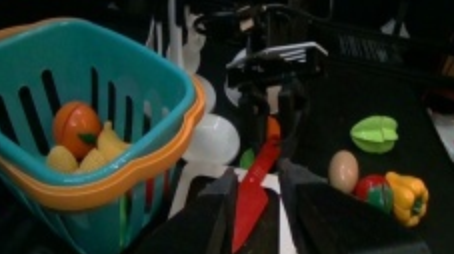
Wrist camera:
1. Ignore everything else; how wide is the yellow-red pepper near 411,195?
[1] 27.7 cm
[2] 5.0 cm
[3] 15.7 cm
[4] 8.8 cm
[2]
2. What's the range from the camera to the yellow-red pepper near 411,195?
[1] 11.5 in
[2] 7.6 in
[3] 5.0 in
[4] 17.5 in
[4]
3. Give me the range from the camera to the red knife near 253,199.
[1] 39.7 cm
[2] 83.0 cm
[1]
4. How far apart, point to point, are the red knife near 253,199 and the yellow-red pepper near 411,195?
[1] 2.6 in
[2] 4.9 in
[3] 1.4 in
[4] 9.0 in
[4]
